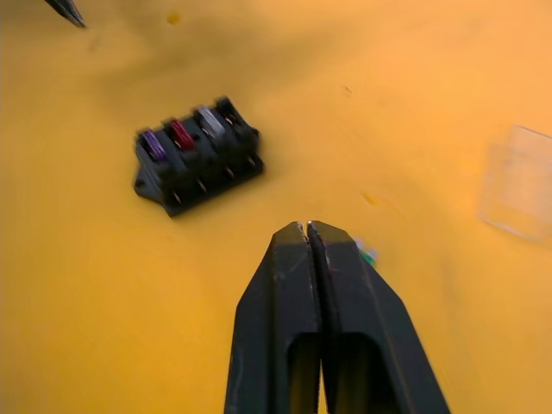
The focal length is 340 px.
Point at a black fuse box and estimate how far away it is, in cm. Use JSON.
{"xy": [192, 159], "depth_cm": 17.9}
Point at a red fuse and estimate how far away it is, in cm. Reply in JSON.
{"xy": [183, 138], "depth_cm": 18.1}
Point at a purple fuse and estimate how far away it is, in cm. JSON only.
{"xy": [158, 153], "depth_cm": 17.6}
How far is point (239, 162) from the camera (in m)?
0.20
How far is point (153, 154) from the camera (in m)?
0.18
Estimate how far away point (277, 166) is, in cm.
22.0
